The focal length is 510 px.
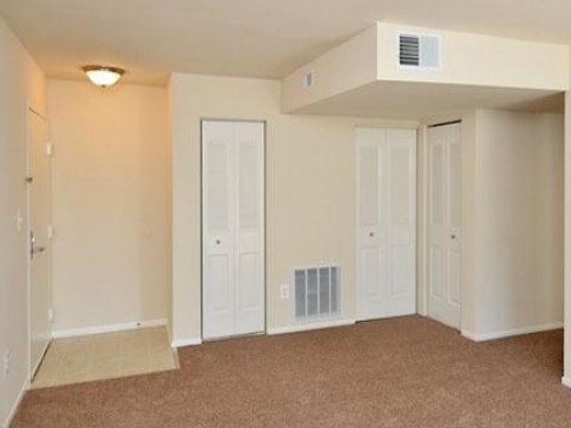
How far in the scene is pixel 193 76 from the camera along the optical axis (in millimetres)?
4386

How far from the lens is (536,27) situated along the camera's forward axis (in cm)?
294

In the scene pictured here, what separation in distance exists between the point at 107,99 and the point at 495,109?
11.5ft

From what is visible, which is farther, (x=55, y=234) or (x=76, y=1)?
(x=55, y=234)

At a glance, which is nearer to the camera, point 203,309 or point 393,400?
point 393,400

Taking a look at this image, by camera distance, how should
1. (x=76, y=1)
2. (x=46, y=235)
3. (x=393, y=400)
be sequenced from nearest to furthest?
1. (x=76, y=1)
2. (x=393, y=400)
3. (x=46, y=235)

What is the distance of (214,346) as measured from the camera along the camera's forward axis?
438 centimetres

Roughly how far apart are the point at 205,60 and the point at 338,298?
254 cm

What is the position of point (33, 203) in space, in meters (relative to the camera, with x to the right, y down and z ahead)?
(-1.85, -0.08, 3.83)

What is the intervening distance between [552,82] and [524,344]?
2.22 meters

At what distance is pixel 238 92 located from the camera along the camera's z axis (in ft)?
14.9

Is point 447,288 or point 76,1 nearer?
point 76,1

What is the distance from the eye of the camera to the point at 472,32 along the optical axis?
308 centimetres

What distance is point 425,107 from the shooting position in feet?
13.7

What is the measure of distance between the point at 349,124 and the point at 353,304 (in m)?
1.77

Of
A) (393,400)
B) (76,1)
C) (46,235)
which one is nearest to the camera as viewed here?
(76,1)

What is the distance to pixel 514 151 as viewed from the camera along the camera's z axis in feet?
14.5

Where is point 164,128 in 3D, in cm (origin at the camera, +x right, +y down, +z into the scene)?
(-118, -84, 502)

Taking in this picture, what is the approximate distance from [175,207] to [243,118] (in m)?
1.00

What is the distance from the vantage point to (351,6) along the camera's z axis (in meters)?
2.64

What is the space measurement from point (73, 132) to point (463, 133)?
354cm

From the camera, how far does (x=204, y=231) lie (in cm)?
452

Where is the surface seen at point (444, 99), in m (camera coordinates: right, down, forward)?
(1.18, -0.85, 3.70)
